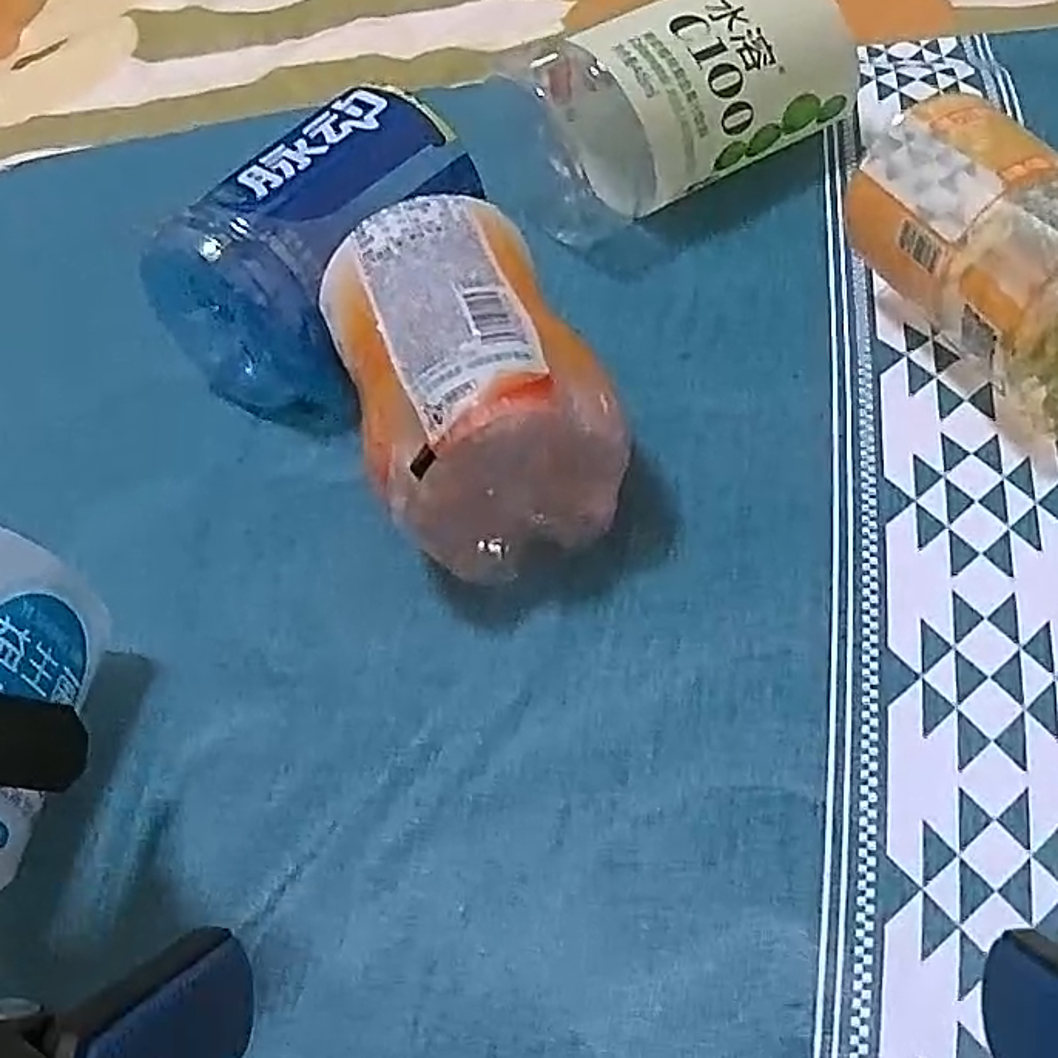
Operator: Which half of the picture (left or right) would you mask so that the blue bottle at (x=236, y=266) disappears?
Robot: left
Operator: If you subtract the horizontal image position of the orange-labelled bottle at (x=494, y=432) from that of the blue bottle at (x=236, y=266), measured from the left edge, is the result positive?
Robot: no
